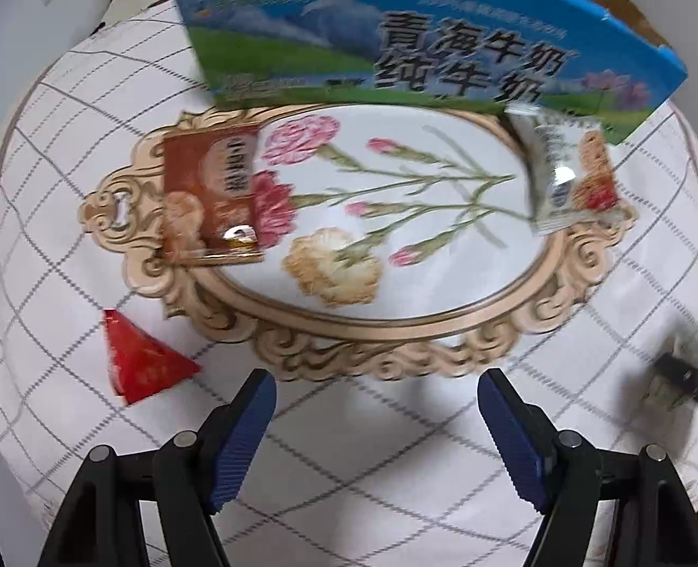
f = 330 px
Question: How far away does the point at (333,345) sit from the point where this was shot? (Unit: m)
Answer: 0.180 m

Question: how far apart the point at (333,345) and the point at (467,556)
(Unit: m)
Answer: 0.177 m

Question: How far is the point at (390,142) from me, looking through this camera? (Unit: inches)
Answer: 7.3 in

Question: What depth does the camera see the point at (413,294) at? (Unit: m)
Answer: 0.181 m

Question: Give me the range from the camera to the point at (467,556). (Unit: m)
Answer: 0.155 m

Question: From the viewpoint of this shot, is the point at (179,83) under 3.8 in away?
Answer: Nope

